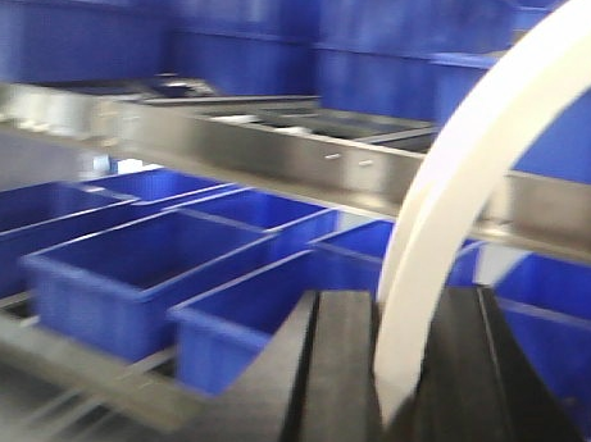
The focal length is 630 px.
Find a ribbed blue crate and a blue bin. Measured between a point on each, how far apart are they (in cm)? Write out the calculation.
Ribbed blue crate: at (105, 287), depth: about 133.9 cm
Blue bin: at (45, 39), depth: about 129.6 cm
Offset across the image: about 52.6 cm
Depth offset = 133.9 - 129.6 = 4.3 cm
Distance = sqrt(offset across the image^2 + depth offset^2) = sqrt(52.6^2 + 4.3^2) = 52.8 cm
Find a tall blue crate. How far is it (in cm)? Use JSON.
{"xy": [253, 204], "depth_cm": 219.4}
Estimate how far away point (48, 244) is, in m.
1.65
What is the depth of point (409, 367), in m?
0.09
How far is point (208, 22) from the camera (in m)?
1.65
